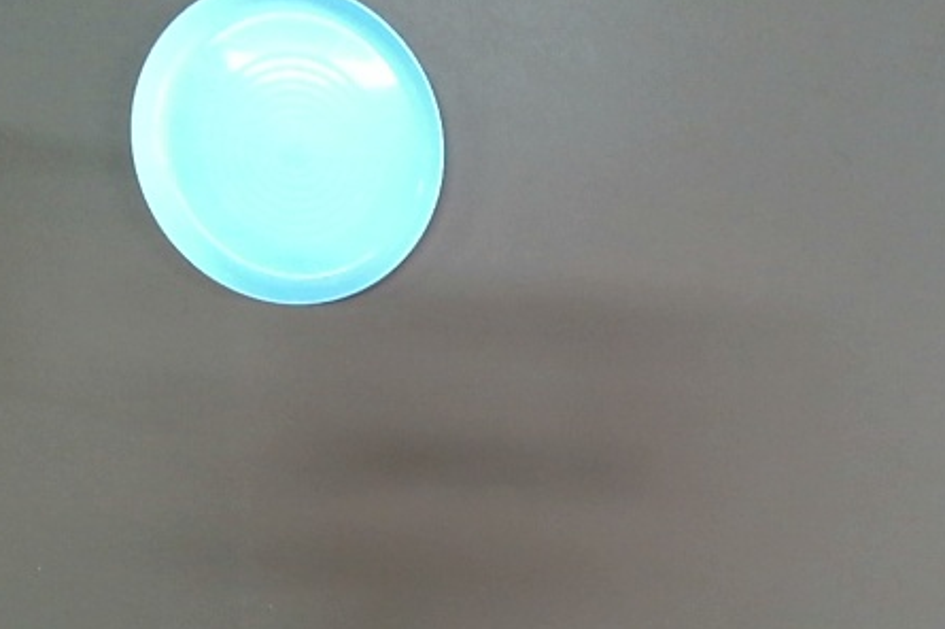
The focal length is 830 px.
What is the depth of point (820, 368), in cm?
56.6
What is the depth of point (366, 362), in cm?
55.3
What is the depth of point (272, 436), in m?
0.568
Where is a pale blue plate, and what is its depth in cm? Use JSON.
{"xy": [285, 115], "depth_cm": 49.8}
